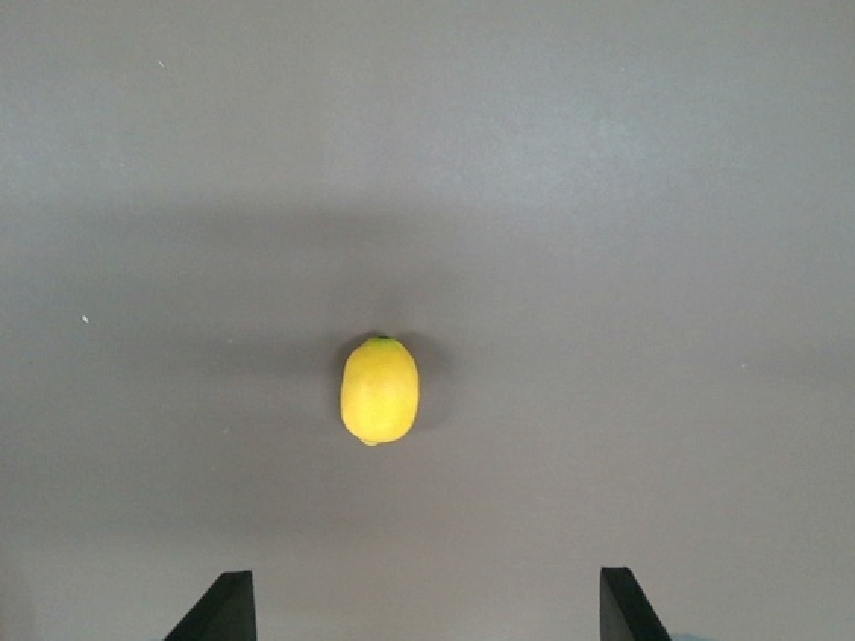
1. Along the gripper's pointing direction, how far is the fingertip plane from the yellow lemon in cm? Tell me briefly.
28.8 cm along the approach axis.
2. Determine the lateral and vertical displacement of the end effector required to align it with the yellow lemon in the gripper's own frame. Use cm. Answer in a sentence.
The offset is 5.2 cm left and 1.4 cm up.
